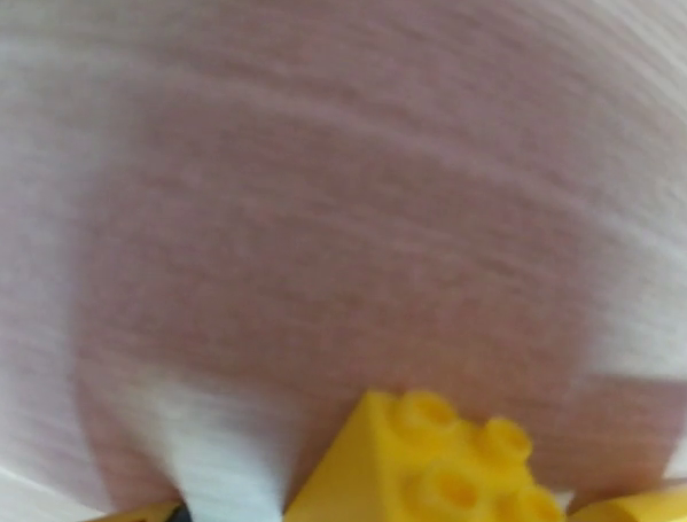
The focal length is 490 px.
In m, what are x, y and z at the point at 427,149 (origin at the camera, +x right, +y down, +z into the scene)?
(0.011, -0.015, 0.062)

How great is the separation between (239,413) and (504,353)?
0.045m

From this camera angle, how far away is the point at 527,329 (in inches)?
2.89

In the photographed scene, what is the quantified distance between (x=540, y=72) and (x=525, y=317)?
38 millimetres

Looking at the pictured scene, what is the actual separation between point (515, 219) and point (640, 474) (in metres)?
0.079

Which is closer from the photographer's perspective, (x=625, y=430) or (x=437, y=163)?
(x=437, y=163)

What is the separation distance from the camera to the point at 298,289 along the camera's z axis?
0.225ft

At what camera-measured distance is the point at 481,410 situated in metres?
0.079

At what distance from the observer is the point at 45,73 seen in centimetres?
5.4

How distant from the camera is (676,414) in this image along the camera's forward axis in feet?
0.278

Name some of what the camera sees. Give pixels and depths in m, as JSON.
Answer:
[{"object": "yellow four-stud lego", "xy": [428, 520], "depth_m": 0.052}]

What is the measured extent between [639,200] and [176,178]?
70mm

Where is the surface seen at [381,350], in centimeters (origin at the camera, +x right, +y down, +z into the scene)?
(0.6, 1.4, 7.3)

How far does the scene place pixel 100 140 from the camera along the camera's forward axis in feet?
0.192

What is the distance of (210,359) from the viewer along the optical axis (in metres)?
0.072

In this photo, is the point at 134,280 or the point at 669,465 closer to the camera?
the point at 134,280

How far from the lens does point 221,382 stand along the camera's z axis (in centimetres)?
7.4
